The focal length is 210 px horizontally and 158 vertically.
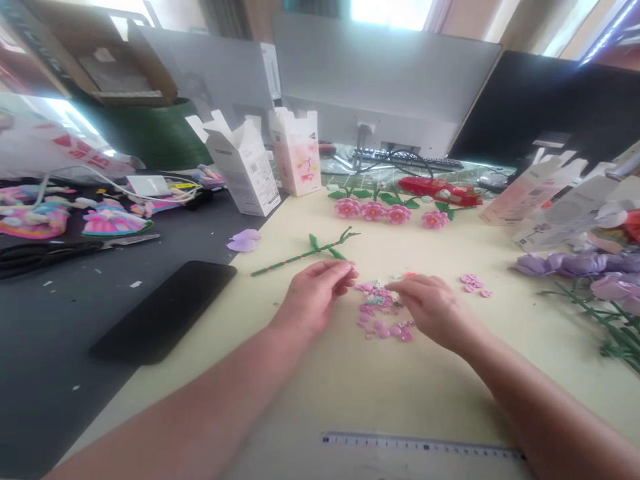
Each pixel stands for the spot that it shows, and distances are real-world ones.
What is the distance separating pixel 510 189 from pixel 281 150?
51.5 centimetres

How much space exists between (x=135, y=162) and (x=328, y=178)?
48.6cm

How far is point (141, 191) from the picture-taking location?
19.14 inches

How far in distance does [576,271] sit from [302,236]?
54.1cm

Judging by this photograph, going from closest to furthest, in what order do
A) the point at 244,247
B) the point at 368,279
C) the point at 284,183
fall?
the point at 368,279
the point at 244,247
the point at 284,183

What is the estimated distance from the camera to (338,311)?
307 millimetres

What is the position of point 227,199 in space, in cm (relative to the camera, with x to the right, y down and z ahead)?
(-21.3, -12.7, 56.2)

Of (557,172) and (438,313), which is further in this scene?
(557,172)

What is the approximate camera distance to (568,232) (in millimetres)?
318

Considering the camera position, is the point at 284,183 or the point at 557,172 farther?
the point at 284,183

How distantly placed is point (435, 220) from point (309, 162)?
1.132 feet

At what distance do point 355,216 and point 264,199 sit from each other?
0.651ft

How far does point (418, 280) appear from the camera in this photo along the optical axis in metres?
0.256

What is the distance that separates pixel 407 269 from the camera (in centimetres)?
36.2

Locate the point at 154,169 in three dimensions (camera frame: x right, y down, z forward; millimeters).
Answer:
(-426, -249, 670)

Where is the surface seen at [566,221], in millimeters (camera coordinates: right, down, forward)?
(458, -46, 300)

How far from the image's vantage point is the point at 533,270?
316 mm

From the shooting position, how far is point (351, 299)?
12.65 inches

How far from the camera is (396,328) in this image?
279 millimetres

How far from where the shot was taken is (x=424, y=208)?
52.3cm

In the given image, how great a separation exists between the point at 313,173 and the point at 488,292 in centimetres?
51.0

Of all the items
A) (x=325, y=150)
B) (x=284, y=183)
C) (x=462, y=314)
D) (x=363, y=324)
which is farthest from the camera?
(x=325, y=150)

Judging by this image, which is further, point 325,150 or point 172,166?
point 325,150
